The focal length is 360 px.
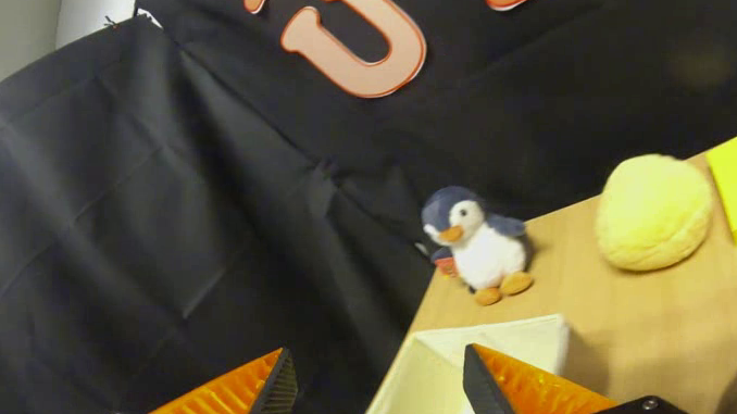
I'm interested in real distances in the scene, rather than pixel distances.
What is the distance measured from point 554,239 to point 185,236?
0.816 meters

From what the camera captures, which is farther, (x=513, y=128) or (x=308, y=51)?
(x=308, y=51)

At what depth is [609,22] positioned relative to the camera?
1.283ft

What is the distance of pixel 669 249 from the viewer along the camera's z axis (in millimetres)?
310

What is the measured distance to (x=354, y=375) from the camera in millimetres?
883

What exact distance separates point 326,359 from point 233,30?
1.060 meters

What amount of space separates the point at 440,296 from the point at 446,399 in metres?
0.336

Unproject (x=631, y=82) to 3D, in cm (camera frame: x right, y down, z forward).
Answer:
(43.5, -23.9, 44.0)

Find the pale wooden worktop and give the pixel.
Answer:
(681,323)

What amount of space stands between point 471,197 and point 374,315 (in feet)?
1.925

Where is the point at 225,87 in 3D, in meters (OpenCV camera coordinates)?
(-0.437, -0.416, 0.971)

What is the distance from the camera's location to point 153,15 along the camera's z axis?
936 mm

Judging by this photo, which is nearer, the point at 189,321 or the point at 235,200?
the point at 189,321

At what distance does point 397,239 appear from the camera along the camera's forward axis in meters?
1.033

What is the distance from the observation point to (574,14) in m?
0.417

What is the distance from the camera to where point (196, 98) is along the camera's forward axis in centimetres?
95.3

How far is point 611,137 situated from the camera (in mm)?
532

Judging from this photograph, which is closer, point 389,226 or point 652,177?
point 652,177
